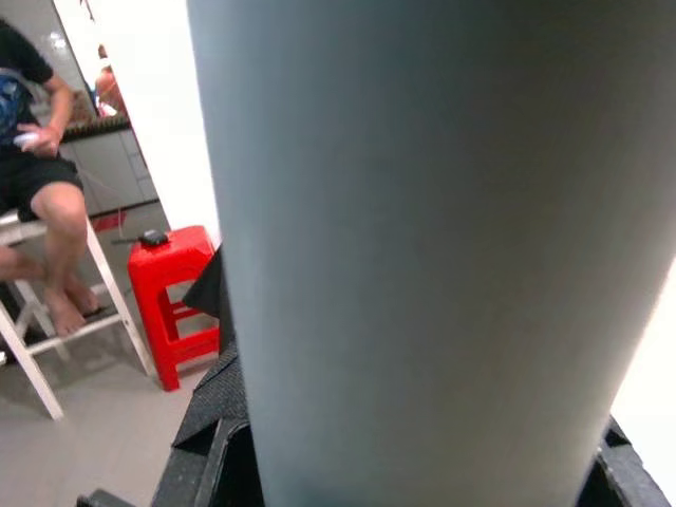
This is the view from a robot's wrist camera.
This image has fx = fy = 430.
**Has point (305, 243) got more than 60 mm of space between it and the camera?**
no

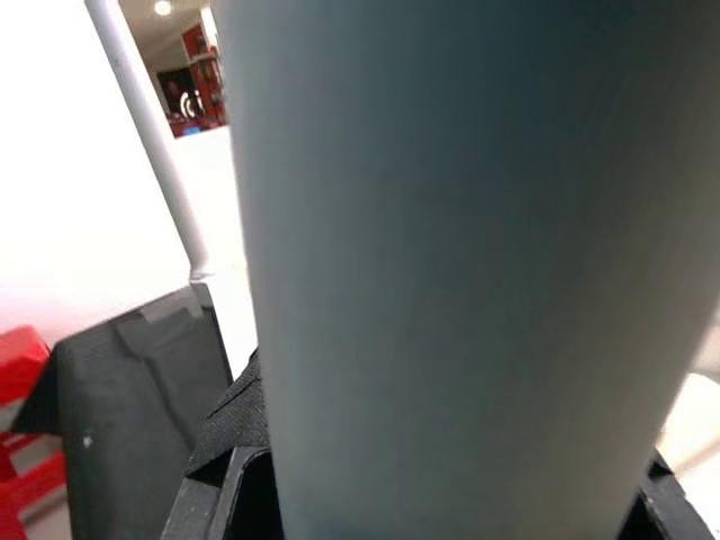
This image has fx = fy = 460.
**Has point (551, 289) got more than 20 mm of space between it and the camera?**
yes

